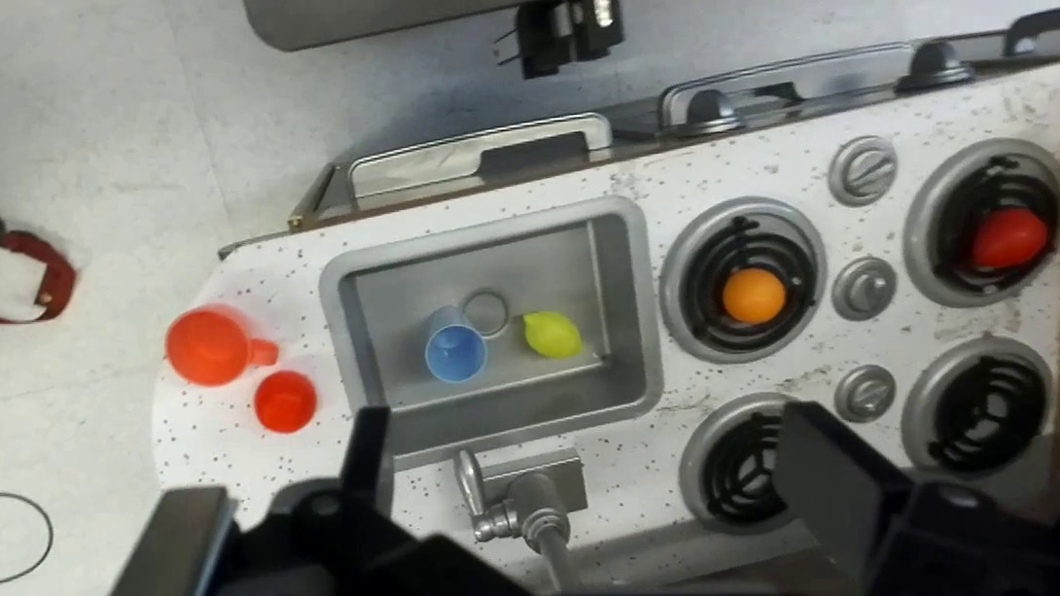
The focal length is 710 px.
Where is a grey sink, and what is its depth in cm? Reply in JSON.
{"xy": [646, 293], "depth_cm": 55.1}
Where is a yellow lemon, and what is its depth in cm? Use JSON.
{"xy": [551, 334], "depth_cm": 59.3}
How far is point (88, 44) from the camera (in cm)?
93.6
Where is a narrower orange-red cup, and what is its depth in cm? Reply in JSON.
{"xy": [285, 402], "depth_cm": 52.7}
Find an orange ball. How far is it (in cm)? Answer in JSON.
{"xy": [755, 296], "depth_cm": 51.5}
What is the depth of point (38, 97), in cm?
95.1
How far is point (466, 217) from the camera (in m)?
0.526
